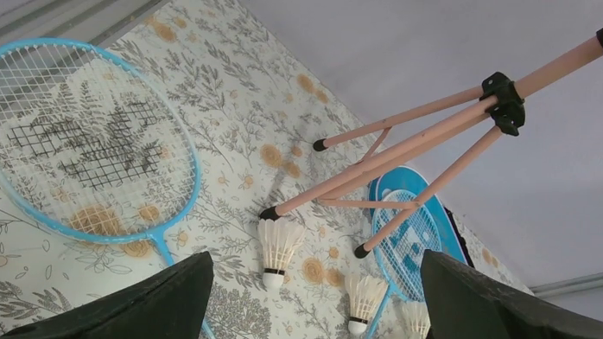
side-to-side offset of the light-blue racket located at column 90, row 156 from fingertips For the light-blue racket located at column 90, row 156: 9.5 inches to the left.
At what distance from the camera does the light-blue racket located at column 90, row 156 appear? 15.2 inches, roughly.
